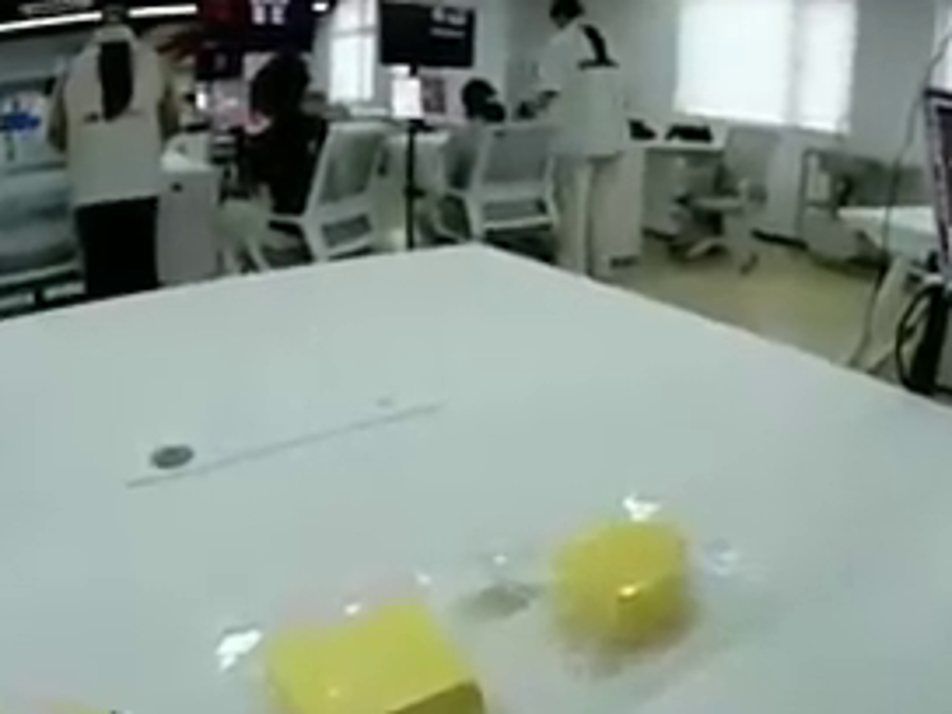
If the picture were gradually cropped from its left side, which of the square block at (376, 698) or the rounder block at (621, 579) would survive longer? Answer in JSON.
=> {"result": "the rounder block"}
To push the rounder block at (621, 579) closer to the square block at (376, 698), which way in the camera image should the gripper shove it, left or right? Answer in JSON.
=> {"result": "left"}
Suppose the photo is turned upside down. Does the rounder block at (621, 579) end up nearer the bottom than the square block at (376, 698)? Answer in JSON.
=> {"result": "yes"}
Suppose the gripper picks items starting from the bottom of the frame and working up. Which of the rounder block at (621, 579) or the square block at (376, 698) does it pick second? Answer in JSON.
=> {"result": "the rounder block"}
